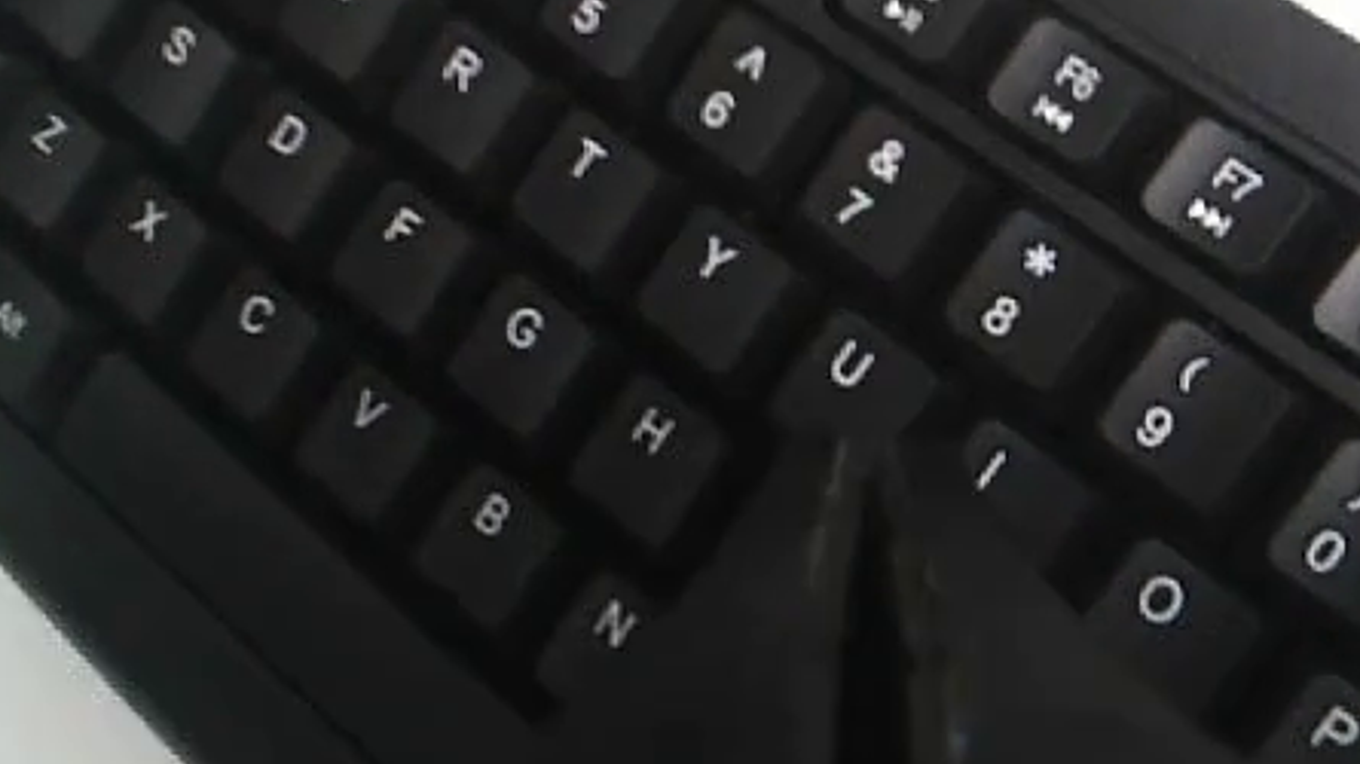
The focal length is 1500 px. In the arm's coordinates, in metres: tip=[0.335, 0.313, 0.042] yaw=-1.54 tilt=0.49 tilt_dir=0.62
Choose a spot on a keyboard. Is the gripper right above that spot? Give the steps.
Keyboard: pixel (472, 80)
Going straight down, the gripper lands at: (950, 550)
Error right in the image: about -0.058 m
Error up in the image: about 0.049 m
Image right, in the arm's axes = (cos(yaw), sin(yaw)) = (cos(-1.54), sin(-1.54)) = (0.031, -1.000)
Image up, in the arm's axes = (-sin(yaw), cos(yaw)) = (1.000, 0.031)
Move = error right * image right + error up * image up = -0.058 * (0.031, -1.000) + 0.049 * (1.000, 0.031) = (0.047, 0.060) m
New position = tip + move = (0.335, 0.313) + (0.047, 0.060) = (0.382, 0.373) m
Distance to move = sqrt(0.047^2 + 0.060^2) = 0.076 m
Lined up (within 0.02 m)? 0.076 >= 0.02, so no
